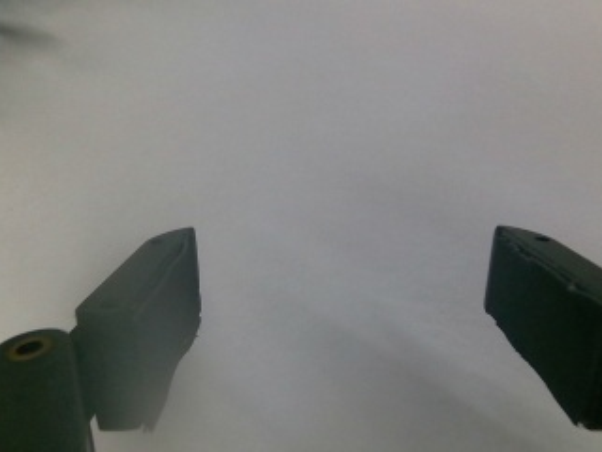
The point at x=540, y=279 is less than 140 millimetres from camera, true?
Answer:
Yes.
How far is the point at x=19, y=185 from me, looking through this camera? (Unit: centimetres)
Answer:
Looks like 19.3 centimetres.
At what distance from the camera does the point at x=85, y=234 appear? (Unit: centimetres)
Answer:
Depth: 17.2 centimetres.
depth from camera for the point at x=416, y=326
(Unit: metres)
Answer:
That's 0.137 metres.
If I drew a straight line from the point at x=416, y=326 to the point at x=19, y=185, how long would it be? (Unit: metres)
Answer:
Close to 0.188 metres.
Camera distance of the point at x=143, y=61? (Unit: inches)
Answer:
9.9 inches, roughly.
